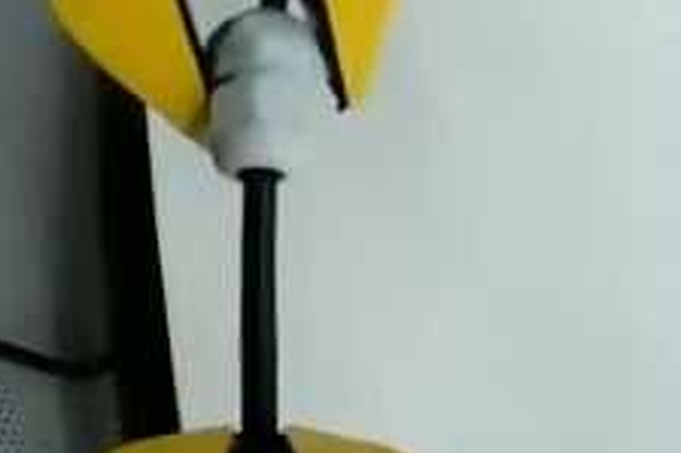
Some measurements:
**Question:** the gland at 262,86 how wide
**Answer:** roughly 2.2 cm

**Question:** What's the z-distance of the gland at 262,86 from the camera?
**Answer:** roughly 11.0 cm

